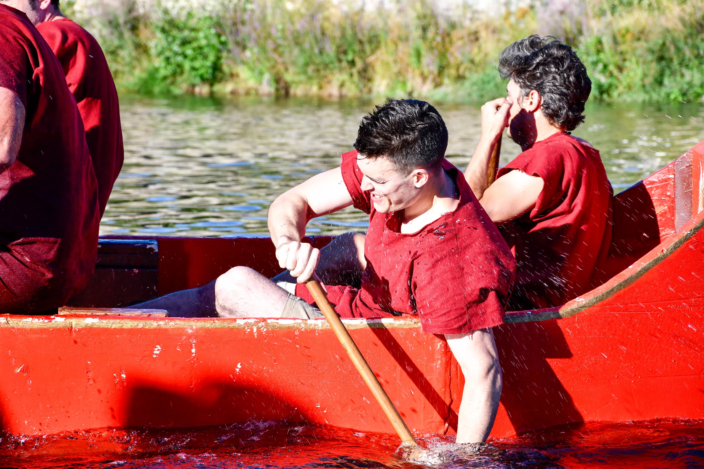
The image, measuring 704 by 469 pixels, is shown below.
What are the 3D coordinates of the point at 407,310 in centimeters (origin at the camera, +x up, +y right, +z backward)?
(-26, 19, -552)

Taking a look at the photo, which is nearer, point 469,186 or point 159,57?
point 469,186

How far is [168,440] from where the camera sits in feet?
19.5

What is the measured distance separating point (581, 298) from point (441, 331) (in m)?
0.91

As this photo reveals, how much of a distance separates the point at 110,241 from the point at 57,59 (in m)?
2.21

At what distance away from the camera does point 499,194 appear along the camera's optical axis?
577cm

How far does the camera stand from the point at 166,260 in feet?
26.6

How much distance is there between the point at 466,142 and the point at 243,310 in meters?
15.4

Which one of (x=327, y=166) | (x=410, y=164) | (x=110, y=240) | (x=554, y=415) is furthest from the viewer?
(x=327, y=166)

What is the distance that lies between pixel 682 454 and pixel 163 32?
3368 centimetres

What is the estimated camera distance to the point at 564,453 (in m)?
5.87

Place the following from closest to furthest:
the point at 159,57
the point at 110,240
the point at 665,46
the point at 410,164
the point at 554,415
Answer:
the point at 410,164, the point at 554,415, the point at 110,240, the point at 665,46, the point at 159,57

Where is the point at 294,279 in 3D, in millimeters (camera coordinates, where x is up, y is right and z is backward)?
(-199, -255, -7133)

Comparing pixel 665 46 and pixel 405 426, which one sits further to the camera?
pixel 665 46

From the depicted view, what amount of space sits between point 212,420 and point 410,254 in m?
1.26

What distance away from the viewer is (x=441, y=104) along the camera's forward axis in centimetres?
3169

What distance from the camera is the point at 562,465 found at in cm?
573

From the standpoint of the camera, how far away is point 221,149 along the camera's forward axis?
21.1m

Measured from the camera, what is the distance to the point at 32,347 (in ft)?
18.4

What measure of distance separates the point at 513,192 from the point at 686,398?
1113 millimetres

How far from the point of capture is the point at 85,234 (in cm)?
579

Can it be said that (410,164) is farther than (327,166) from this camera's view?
No

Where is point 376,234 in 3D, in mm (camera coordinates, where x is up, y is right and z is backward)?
(-1, 83, -5492)
